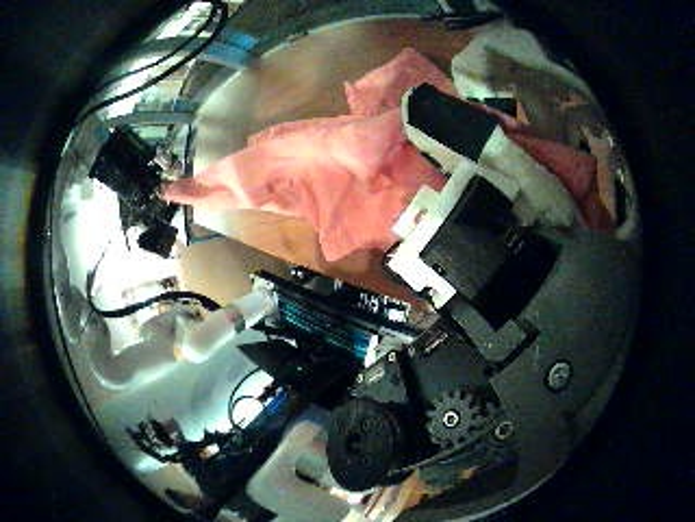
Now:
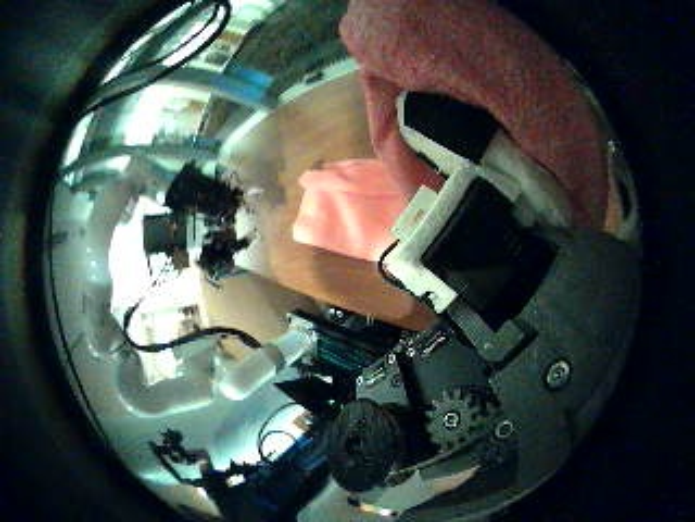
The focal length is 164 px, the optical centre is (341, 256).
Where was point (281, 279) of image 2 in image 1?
[246, 240]
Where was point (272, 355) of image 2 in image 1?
[233, 317]
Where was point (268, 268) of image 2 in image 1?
[230, 226]
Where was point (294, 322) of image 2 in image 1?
[256, 284]
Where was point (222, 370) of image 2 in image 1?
[183, 331]
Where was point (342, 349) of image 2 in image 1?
[304, 311]
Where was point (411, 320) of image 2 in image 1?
[364, 279]
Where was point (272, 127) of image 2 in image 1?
[244, 83]
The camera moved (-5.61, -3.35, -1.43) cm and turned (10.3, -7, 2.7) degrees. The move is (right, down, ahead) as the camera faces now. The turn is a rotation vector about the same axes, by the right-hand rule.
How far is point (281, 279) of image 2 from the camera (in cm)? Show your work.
In image 1: (246, 240)
Lens distortion: too large to triangulate
Depth ≈ 49.7 cm
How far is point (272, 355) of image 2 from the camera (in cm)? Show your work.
In image 1: (233, 317)
Lens distortion: too large to triangulate
Depth ≈ 41.4 cm
